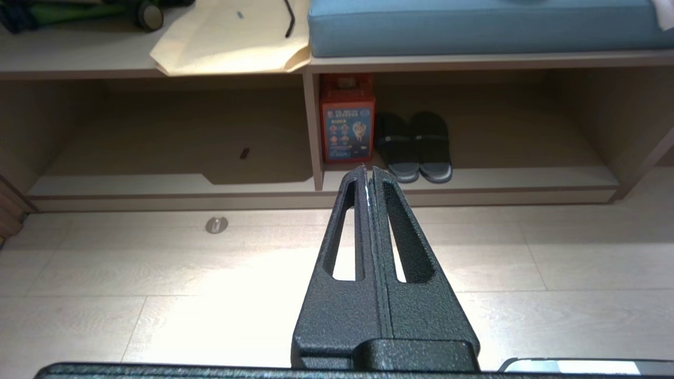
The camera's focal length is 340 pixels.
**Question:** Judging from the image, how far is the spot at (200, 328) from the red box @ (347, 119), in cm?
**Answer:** 59.9 centimeters

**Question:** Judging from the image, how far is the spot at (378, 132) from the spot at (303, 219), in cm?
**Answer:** 33.7 centimeters

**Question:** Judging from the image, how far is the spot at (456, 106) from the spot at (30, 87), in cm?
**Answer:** 126.8 centimeters

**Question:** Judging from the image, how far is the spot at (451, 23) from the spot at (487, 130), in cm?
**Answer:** 51.2 centimeters

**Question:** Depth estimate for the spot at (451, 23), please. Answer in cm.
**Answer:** 62.2 centimeters

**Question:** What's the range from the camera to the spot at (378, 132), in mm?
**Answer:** 1002 millimeters

